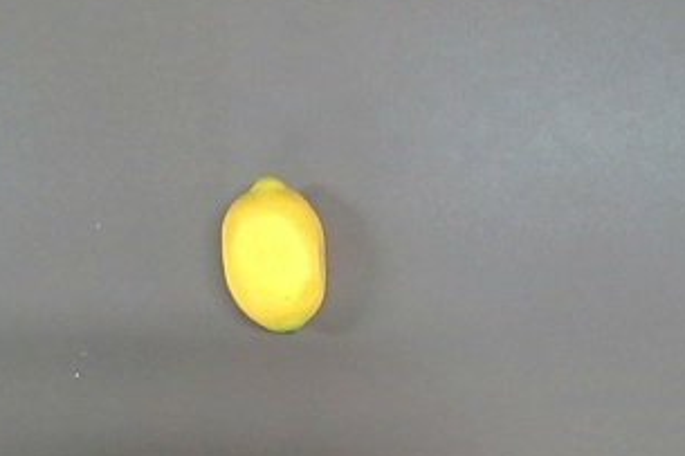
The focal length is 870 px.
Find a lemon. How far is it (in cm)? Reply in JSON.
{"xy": [272, 241], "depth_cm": 50.3}
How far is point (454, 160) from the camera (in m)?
0.54
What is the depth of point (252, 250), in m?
0.50
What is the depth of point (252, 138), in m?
0.54
